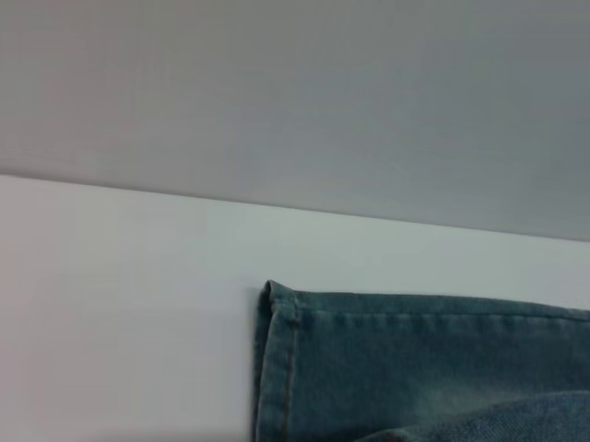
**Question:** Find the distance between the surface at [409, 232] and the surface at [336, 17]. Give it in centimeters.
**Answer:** 18.0 centimeters

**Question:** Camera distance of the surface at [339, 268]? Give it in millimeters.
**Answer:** 375 millimeters

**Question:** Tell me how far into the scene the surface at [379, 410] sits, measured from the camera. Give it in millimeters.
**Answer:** 300 millimeters

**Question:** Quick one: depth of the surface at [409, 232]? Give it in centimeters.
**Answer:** 42.3 centimeters

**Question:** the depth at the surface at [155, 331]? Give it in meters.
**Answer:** 0.305 meters

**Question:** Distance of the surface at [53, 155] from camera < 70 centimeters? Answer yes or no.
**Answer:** yes

